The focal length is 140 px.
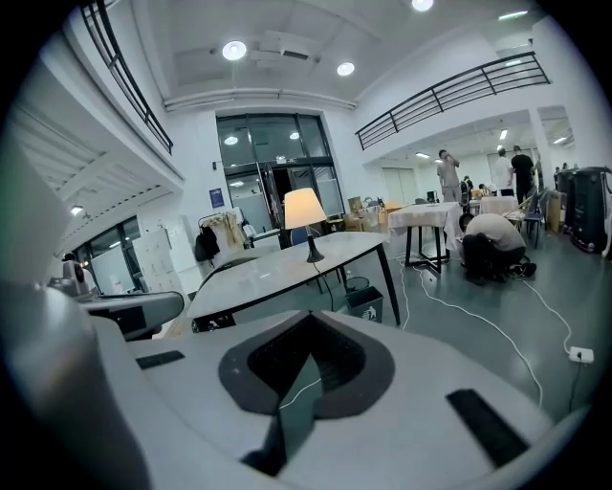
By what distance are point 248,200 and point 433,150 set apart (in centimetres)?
597.5

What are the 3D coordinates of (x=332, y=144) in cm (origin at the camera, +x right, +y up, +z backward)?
(72.8, 312.0, -420.2)

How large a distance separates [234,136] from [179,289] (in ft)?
13.849

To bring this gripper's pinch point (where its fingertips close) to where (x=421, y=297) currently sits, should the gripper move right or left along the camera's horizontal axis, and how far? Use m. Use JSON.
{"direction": "right", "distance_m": 1.058}

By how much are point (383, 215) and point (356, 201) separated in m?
1.175

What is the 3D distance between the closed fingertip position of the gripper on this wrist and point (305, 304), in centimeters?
160.0

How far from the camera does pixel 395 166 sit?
4545 millimetres

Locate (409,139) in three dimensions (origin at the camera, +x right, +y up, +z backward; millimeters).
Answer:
(2759, 2802, -3041)

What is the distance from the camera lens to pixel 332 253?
31.65 inches

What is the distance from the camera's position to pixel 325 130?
4238 millimetres

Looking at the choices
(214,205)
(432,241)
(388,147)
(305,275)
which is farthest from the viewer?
(388,147)

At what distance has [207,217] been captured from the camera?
289.2 cm

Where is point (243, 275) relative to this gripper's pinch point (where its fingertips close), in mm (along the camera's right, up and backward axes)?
(-392, -155, -702)

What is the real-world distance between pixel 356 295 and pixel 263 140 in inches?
183.08

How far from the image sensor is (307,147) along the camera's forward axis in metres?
4.226

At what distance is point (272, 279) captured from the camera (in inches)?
25.34

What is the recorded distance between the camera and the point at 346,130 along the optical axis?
4304mm

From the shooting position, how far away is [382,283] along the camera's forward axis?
5.089 feet

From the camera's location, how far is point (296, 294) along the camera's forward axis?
1845mm

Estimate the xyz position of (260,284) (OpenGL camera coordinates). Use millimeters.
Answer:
(-225, -201, -623)

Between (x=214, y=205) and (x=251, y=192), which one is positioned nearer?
(x=214, y=205)

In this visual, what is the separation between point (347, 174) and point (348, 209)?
1.125 m

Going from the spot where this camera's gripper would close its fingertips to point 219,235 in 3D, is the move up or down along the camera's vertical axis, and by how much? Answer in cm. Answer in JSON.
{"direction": "up", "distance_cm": 16.1}

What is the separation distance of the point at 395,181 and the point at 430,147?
1.803 meters

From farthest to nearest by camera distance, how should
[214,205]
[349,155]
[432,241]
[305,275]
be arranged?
[349,155], [214,205], [432,241], [305,275]

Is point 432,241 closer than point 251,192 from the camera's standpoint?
Yes

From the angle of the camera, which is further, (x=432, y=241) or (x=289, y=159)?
(x=289, y=159)
